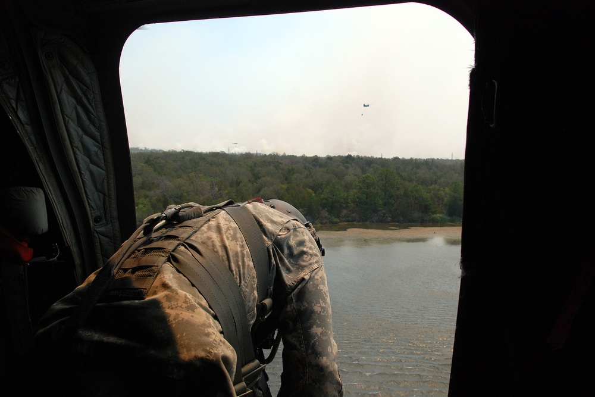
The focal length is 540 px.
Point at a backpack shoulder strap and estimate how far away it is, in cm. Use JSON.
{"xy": [253, 247], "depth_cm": 144.8}
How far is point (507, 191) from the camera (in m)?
1.219
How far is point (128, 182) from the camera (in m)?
2.144
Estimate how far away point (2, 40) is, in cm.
180.6
